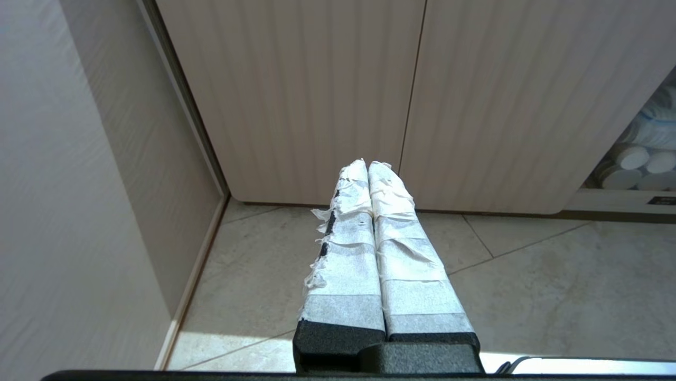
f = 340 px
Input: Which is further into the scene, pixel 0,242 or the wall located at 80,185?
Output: the wall located at 80,185
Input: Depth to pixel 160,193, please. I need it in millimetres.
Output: 669 millimetres
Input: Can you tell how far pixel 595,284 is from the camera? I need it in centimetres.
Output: 80.3 centimetres
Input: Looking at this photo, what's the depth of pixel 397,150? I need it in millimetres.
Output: 750 millimetres
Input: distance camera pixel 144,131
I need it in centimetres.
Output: 61.1 centimetres
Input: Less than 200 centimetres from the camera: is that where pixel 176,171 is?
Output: yep
